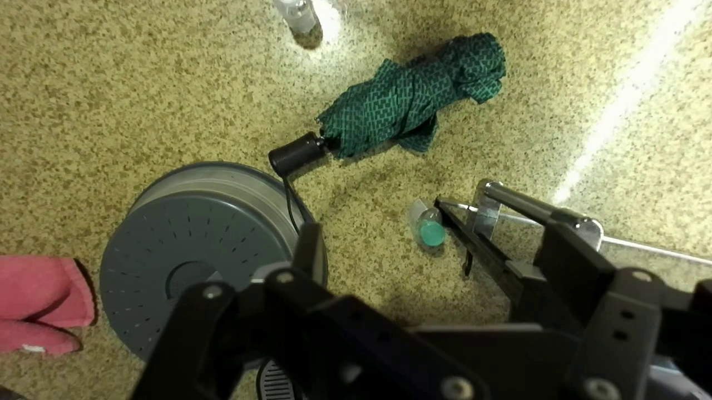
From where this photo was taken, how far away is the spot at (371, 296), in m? Around 0.520 m
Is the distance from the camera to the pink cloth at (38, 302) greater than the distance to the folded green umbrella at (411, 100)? Yes
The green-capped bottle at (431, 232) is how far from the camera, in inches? Around 15.2 in
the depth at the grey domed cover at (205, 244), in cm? Around 42.7 cm
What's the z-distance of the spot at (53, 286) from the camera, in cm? Around 50.1 cm
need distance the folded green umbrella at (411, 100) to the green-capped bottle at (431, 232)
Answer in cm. Around 14.0 cm
